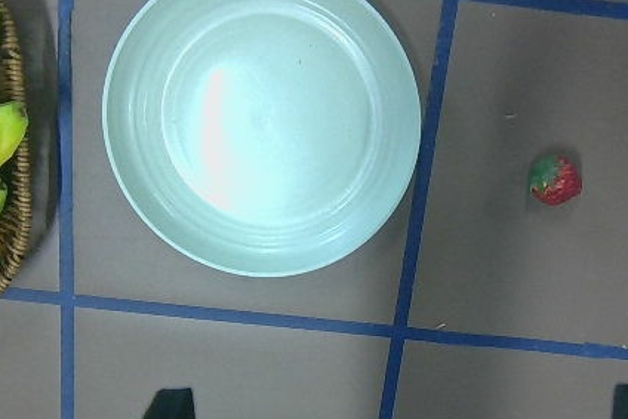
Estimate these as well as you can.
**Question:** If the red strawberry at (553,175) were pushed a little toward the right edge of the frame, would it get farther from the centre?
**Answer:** yes

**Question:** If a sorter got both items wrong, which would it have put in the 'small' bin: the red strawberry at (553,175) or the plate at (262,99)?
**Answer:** the plate

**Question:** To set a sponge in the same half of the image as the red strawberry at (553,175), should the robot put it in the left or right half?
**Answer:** right

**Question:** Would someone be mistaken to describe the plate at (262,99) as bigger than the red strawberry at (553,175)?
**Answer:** no

